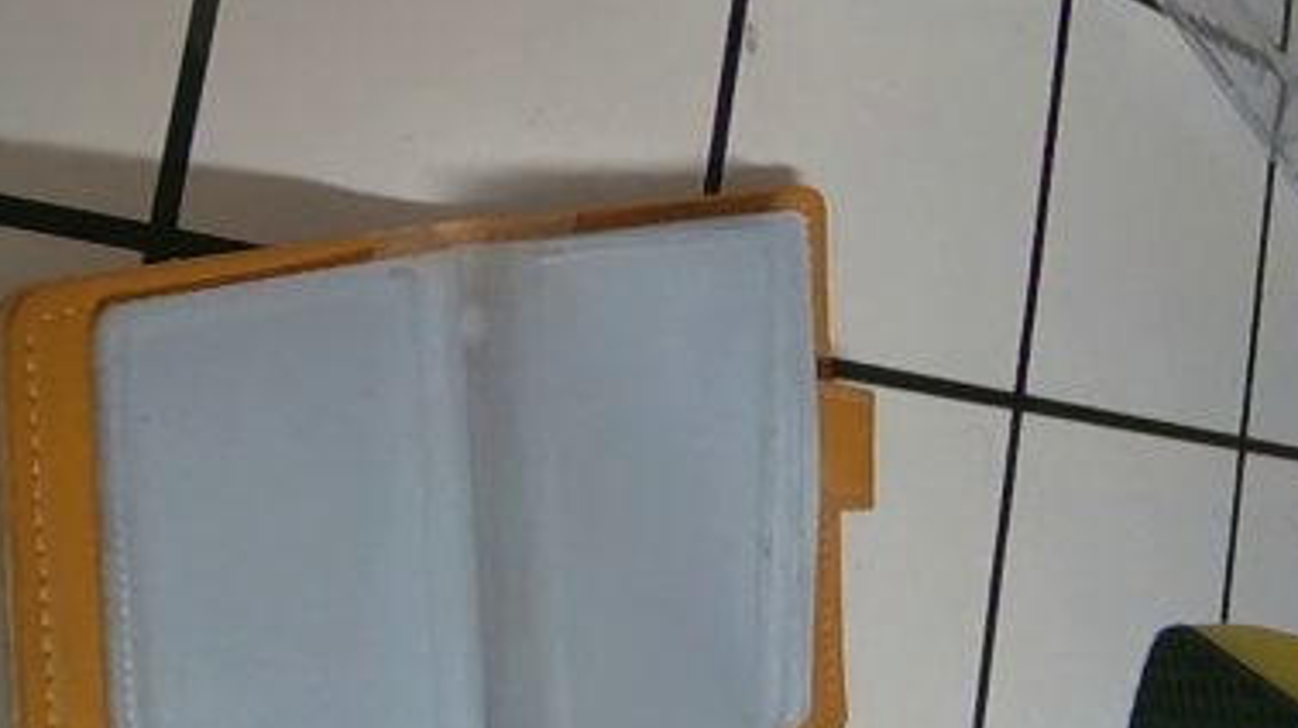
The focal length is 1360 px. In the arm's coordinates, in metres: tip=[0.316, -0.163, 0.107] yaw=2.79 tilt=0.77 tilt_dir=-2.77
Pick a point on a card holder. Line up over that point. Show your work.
Card holder: pixel (424, 544)
Going straight down, the gripper lands at: (85, 501)
Error right in the image ≈ 0.055 m
Error up in the image ≈ -0.015 m
Image right, in the arm's axes = (cos(yaw), sin(yaw)) = (cos(2.79), sin(2.79)) = (-0.939, 0.344)
Image up, in the arm's axes = (-sin(yaw), cos(yaw)) = (-0.344, -0.939)
Move = error right × image right + error up × image up = 0.055 × (-0.939, 0.344) + (-0.015) × (-0.344, -0.939) = (-0.046, 0.033) m
New position = tip + move = (0.316, -0.163) + (-0.046, 0.033) = (0.270, -0.130) m
Distance to move = √((-0.046)² + 0.033²) = 0.057 m
Lined up to begin with (within 0.02 m)? 0.057 ≥ 0.02, so no
